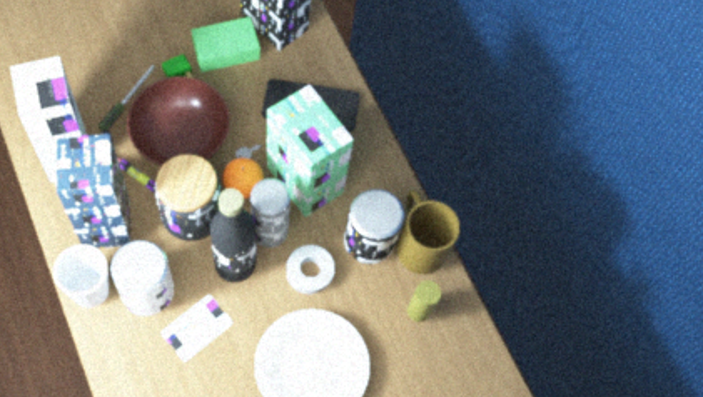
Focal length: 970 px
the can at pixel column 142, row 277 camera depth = 1.27 metres
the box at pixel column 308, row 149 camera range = 1.29 metres
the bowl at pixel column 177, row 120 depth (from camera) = 1.48 metres
